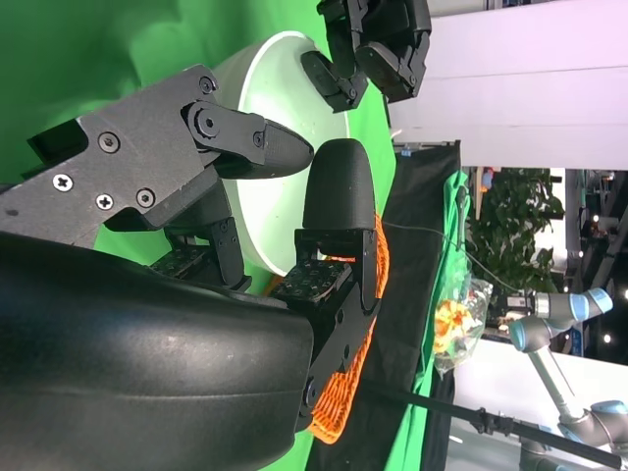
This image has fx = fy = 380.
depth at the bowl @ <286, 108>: 0.370 metres.
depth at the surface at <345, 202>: 0.150 metres.
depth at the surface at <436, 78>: 2.504 metres.
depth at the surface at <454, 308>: 1.028 metres.
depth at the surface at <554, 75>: 2.193 metres.
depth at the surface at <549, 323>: 1.188 metres.
